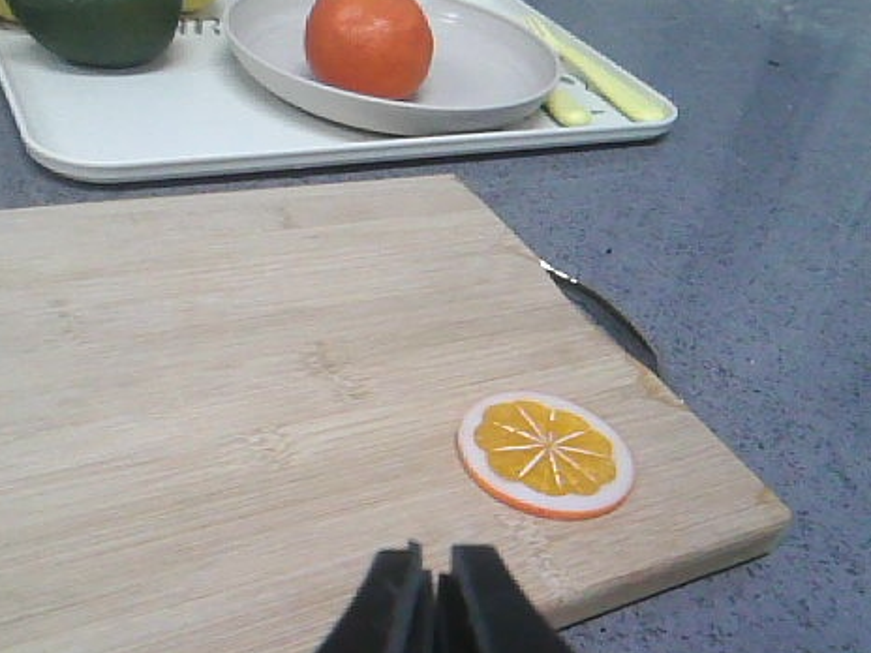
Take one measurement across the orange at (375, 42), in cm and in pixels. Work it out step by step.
Real size ~ 6.9 cm
Edge pixels: (305, 42), (432, 42)
Size in the image = 432 - 305 = 127 px
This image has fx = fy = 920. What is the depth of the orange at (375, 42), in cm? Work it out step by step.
Distance = focal length * real size / size in the image = 920 * 6.9 / 127 = 50.0 cm
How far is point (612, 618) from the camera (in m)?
0.277
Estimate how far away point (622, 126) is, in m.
0.539
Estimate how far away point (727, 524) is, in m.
0.292
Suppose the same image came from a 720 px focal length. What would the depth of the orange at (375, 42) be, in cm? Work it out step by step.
Distance = focal length * real size / size in the image = 720 * 6.9 / 127 = 39.1 cm
